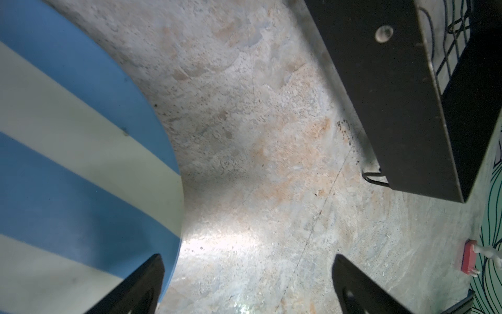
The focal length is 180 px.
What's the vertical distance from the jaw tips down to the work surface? 4.1 cm
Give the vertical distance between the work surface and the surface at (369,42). 5.2 cm
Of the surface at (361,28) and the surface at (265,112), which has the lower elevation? the surface at (265,112)
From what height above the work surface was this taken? 11.9 cm
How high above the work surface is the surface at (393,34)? 6.4 cm
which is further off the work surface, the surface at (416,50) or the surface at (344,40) the surface at (416,50)
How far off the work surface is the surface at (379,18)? 6.0 cm
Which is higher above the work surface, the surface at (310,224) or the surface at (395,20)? the surface at (395,20)
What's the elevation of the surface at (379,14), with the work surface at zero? 6.1 cm
